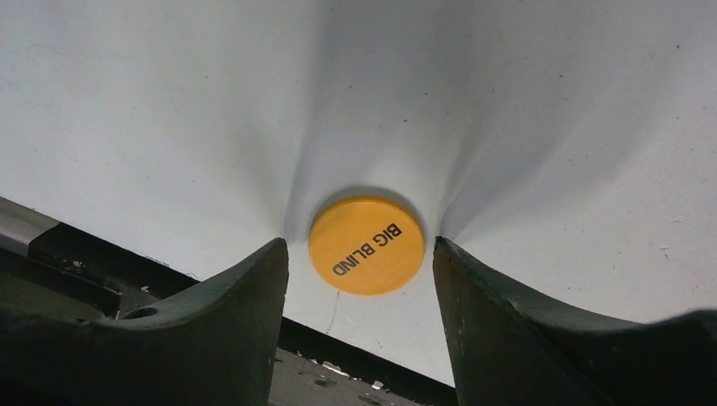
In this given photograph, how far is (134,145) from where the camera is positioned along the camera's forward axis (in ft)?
0.452

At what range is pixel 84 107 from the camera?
0.132 metres

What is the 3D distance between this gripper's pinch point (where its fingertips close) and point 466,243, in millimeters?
44

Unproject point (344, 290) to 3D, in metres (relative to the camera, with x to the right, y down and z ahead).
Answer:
(-0.007, 0.038, 0.160)

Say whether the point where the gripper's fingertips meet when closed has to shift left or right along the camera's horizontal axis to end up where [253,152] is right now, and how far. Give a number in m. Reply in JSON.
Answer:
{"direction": "left", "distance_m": 0.040}

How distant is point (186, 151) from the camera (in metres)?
0.138

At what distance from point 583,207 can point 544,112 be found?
0.142ft

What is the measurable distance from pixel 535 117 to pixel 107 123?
0.155 metres

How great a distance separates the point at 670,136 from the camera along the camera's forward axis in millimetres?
126

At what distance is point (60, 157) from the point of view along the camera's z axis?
14.2cm

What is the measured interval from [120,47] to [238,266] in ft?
0.280

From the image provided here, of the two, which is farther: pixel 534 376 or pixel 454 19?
pixel 454 19

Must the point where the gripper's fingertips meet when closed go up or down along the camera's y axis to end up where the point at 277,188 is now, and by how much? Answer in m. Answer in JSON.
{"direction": "up", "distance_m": 0.023}

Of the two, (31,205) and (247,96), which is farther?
(31,205)

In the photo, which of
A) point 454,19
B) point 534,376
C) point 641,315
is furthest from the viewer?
point 641,315

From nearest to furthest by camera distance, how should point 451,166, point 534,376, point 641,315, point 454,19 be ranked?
point 534,376 → point 454,19 → point 451,166 → point 641,315

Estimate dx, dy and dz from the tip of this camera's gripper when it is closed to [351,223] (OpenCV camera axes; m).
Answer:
(-0.004, -0.009, -0.004)

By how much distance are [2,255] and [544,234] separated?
0.235m

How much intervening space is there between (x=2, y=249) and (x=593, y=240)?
10.02 inches

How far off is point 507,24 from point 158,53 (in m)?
0.115

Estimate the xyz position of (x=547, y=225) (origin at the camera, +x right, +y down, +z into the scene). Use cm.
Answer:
(7.4, 0.8, 14.4)

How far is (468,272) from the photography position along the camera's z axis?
0.103 m

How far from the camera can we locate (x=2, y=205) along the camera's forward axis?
0.511 feet

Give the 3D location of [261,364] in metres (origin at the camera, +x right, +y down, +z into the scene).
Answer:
(-0.029, 0.047, 0.107)

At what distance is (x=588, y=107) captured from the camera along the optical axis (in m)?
0.123

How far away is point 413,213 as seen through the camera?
0.474ft
